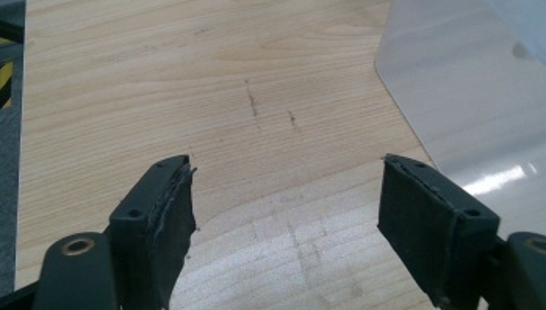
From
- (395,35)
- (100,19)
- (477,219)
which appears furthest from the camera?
(100,19)

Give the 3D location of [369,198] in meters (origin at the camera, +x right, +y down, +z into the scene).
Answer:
(0.052, 0.023, 0.185)

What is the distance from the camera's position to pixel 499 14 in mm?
121

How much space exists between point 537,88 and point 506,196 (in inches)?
2.12

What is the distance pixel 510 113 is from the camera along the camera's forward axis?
0.134 meters

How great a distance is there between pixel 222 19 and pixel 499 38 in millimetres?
182

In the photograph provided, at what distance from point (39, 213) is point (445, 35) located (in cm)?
22.8

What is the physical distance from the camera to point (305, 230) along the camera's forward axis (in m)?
0.178

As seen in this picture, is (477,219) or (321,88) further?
(321,88)

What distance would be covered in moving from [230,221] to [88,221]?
80 mm

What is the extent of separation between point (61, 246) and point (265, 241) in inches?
4.79

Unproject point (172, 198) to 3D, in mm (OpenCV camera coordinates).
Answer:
(-25, 11, 82)

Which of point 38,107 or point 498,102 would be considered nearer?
point 498,102

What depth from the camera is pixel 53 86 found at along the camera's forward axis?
227 millimetres

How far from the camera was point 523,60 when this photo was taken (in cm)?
12.0

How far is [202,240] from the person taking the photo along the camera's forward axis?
0.581 ft

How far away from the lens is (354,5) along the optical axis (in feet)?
0.831

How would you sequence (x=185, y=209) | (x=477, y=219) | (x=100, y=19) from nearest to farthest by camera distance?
1. (x=477, y=219)
2. (x=185, y=209)
3. (x=100, y=19)

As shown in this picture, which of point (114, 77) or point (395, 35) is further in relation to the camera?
point (114, 77)

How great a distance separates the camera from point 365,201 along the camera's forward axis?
0.607 feet

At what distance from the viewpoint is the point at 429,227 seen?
0.080 m

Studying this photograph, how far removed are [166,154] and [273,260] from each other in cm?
8.9

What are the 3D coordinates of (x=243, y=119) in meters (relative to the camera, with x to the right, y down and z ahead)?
(-0.019, -0.022, 0.211)
